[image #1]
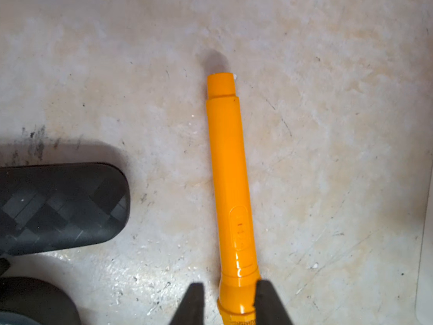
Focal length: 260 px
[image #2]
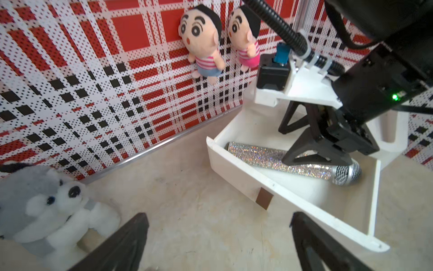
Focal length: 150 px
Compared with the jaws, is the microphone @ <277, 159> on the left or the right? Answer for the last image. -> Right
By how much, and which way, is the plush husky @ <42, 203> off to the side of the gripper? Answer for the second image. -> Left by 29.0cm
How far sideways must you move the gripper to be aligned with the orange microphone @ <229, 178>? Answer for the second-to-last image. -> Right by 0.1cm
